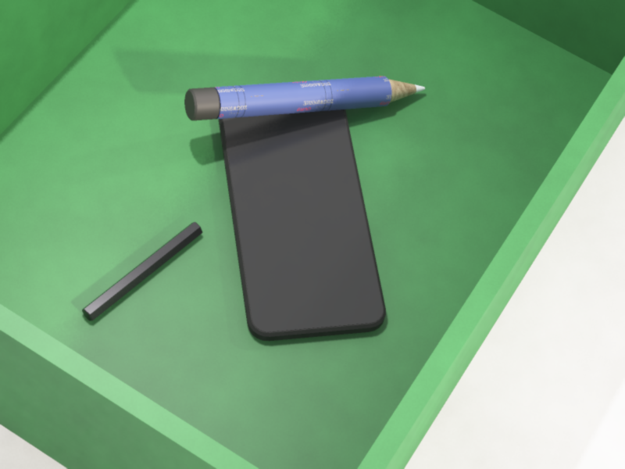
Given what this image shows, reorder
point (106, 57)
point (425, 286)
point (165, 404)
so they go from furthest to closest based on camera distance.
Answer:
point (106, 57) → point (425, 286) → point (165, 404)

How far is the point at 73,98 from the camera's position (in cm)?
75.8

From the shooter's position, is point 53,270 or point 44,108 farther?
point 44,108

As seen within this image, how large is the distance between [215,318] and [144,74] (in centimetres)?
16.6

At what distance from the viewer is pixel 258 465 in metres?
0.65

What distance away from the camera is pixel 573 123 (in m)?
0.79

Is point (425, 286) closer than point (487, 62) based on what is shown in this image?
Yes

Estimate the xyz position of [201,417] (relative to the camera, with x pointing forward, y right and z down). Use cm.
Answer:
(66.4, -5.6, 9.3)

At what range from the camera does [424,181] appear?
754 millimetres

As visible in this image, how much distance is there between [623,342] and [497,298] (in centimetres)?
13.8

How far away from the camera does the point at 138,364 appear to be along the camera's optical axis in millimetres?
676

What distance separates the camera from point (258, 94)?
72.7cm

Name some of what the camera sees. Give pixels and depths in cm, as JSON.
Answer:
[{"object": "phone", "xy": [301, 226], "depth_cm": 72.0}]

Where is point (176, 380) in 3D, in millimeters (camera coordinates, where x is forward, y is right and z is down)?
(673, -70, 75)

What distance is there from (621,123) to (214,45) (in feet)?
0.82

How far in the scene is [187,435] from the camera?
53.4 centimetres

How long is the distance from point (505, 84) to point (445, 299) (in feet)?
0.52

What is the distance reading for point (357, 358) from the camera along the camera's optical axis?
691 millimetres
